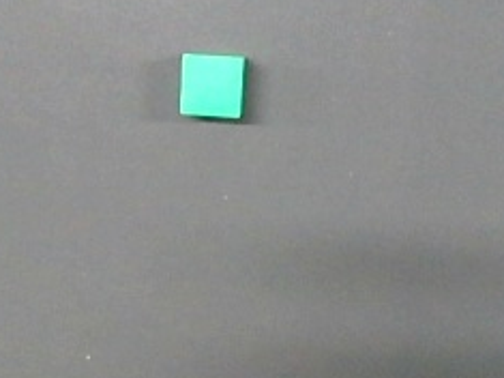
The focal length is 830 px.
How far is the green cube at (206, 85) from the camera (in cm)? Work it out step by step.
Actual span: about 3.7 cm
Edges: (180, 84), (242, 88)
Span in pixels = sqrt((242 - 180)^2 + (88 - 84)^2) = 62 px
Depth = focal length * actual span / span in pixels = 830 * 3.7 / 62 = 49.5 cm
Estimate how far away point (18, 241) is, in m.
0.54
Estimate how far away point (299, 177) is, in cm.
52.6
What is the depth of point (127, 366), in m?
0.56
